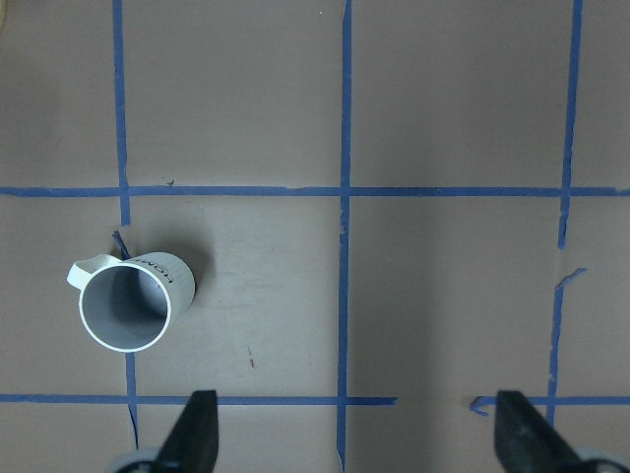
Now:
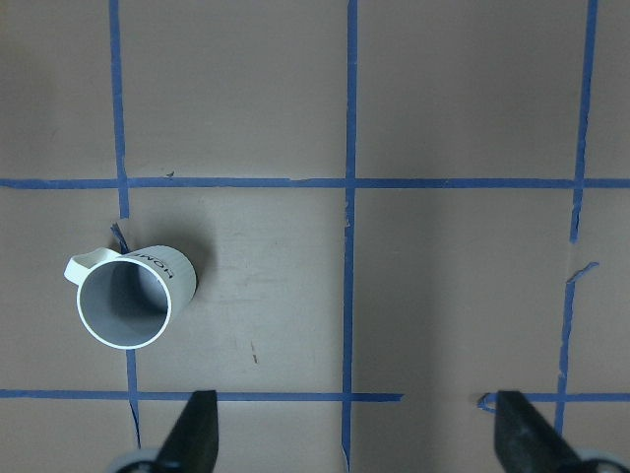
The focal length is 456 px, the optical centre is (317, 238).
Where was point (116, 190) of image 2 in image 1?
[118, 198]
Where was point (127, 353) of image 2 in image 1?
[126, 356]
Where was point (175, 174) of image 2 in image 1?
[175, 183]
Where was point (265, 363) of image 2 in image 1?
[262, 367]
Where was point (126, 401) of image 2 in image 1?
[125, 405]
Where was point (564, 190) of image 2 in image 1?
[552, 198]
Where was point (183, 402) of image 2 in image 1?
[181, 406]
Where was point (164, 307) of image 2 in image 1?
[164, 312]
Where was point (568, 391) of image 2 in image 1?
[558, 395]
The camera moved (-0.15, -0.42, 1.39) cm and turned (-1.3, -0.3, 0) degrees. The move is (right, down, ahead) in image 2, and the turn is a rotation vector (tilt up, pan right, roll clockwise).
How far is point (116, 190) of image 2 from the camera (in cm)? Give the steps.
In image 1: (118, 198)
Lens distortion: small
Without the rotation = (118, 198) rotated by (1.3, 0.3, 0) degrees = (120, 188)
Parallax in x = 120 - 116 = 4 px, too small to triangulate
Depth ≈ 48.4 cm
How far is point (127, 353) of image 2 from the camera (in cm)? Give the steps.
In image 1: (126, 356)
Lens distortion: small
Without the rotation = (126, 356) rotated by (1.3, 0.3, 0) degrees = (130, 345)
Parallax in y = 345 - 353 = -8 px, too small to triangulate
Depth ≈ 50.8 cm
